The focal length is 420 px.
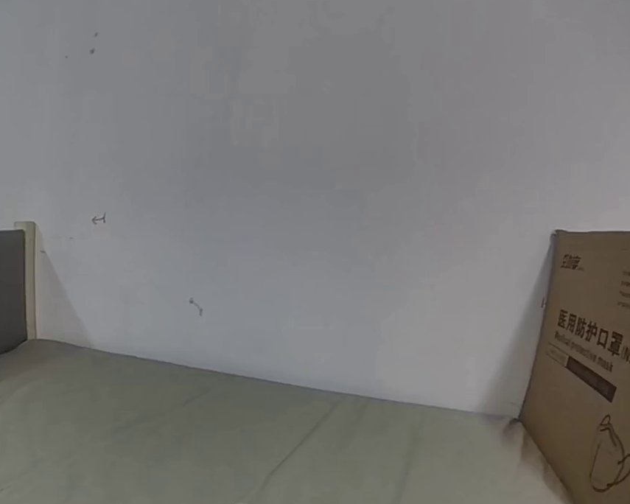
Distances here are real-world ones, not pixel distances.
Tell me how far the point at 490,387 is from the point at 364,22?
1008 millimetres

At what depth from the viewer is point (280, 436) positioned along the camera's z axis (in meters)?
0.753

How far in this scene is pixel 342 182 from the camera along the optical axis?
105.8 cm

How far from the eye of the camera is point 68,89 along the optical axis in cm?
113.5

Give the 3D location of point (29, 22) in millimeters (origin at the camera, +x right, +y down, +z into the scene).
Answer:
(-957, -891, 1142)

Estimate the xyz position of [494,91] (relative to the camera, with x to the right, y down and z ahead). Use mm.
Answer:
(470, -427, 1003)

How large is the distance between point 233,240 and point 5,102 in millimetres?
1007

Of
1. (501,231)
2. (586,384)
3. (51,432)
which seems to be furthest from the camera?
(501,231)

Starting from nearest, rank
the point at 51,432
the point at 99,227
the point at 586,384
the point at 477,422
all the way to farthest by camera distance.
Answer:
the point at 51,432
the point at 586,384
the point at 477,422
the point at 99,227

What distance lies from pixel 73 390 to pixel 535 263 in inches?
46.20

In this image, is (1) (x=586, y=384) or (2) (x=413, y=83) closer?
(1) (x=586, y=384)

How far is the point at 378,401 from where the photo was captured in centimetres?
100.7

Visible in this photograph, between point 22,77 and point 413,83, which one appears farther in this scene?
point 22,77

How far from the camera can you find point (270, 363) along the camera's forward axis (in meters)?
1.089

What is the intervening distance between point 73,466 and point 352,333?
0.734 m

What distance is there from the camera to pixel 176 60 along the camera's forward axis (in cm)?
109.6

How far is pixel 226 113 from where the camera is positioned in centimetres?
108.6

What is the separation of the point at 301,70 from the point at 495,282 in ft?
2.398

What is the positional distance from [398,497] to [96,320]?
1.005 m

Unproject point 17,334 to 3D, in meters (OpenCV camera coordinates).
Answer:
(-0.922, 0.228, 1.060)

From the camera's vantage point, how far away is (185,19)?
108.8 cm

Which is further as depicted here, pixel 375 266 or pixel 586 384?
pixel 375 266

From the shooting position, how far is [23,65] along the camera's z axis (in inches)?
45.28
